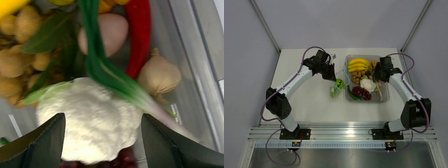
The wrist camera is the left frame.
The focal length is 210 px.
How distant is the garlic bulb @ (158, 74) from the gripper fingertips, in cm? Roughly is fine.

10 centimeters

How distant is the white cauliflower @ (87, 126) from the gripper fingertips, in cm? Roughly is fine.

6 centimeters

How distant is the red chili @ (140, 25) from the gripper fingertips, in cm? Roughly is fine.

12 centimeters

